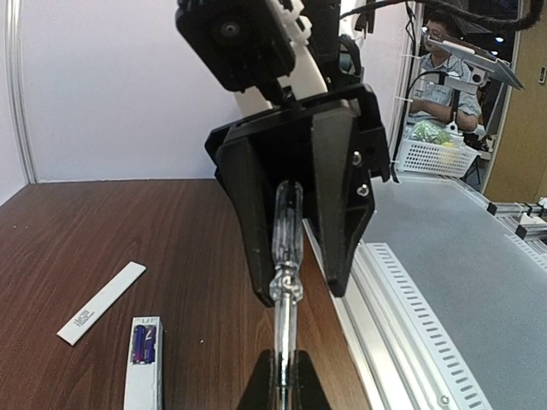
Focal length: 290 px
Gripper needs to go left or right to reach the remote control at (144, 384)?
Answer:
left
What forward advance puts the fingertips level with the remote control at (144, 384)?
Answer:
roughly 0.055 m
